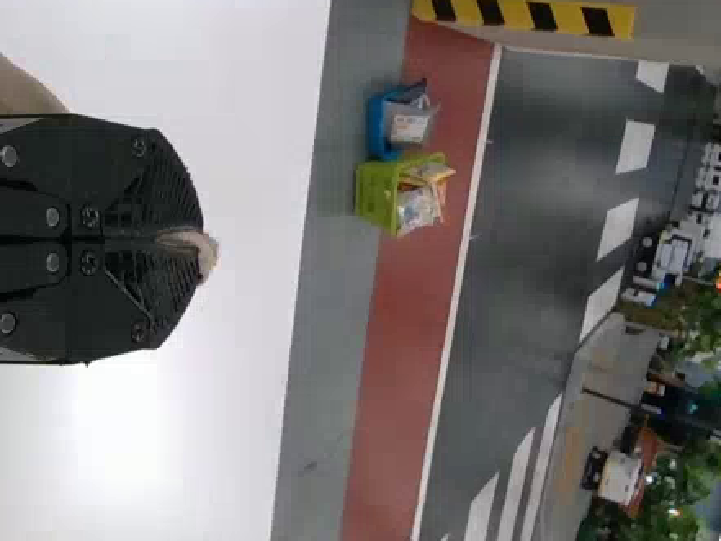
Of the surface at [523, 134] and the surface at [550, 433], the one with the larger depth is the surface at [550, 433].
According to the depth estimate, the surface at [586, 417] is 7.78 m from the camera.
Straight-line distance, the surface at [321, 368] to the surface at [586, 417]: 6.26 m.
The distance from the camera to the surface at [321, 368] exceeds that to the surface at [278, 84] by 1.80 m.
